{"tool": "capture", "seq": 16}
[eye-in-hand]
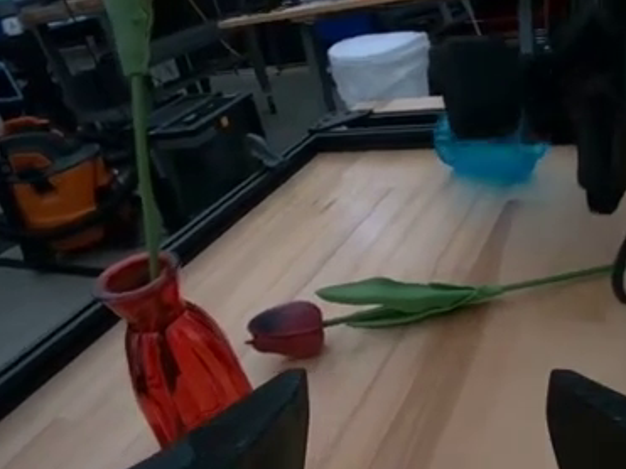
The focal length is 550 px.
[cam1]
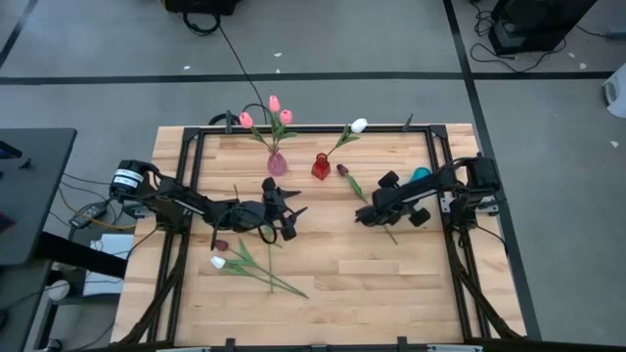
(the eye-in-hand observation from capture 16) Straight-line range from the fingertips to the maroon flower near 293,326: 22.1 cm.
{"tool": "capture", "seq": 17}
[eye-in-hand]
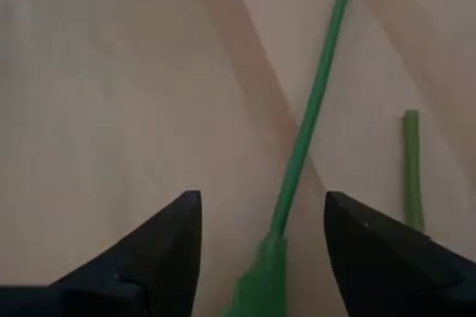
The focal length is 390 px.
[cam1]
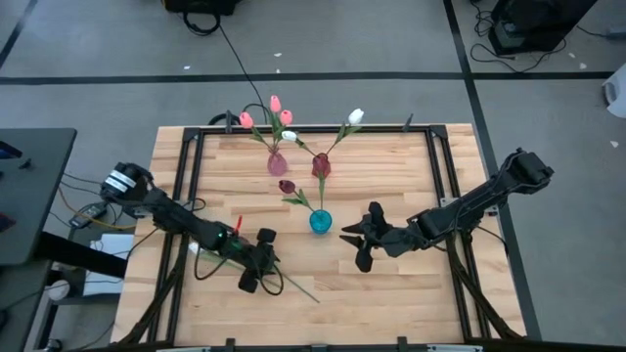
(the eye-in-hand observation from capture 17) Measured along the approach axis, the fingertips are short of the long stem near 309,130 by 3.6 cm.
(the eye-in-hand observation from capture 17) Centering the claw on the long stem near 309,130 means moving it 1.7 cm right and 1.2 cm up.
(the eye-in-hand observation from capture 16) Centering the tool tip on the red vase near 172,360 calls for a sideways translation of 10.5 cm left.
